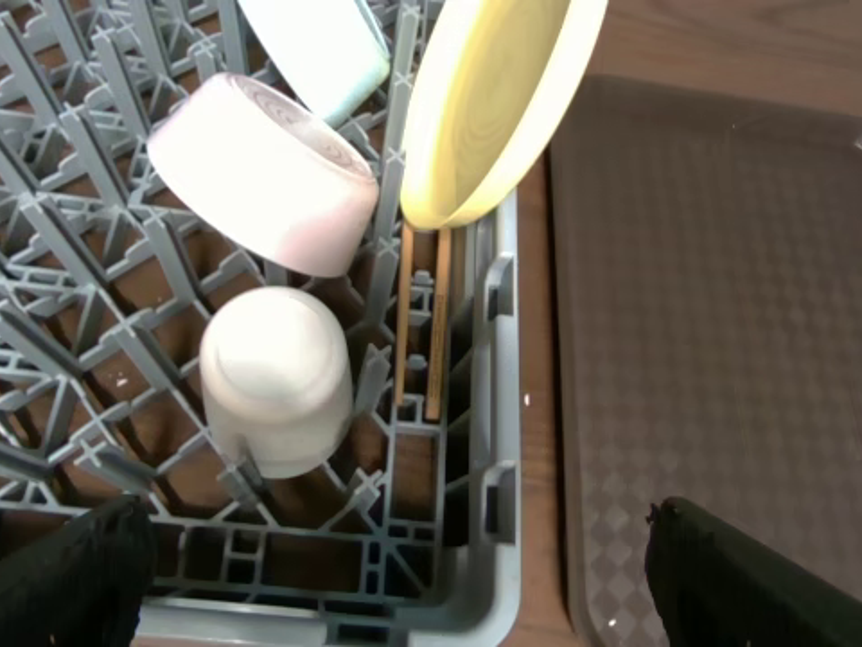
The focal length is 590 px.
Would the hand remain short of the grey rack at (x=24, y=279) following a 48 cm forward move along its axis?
no
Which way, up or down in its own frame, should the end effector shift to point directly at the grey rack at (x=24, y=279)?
down
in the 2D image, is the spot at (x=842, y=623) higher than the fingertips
no
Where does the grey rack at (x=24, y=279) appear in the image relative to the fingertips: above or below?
above
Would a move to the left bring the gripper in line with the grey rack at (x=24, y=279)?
yes
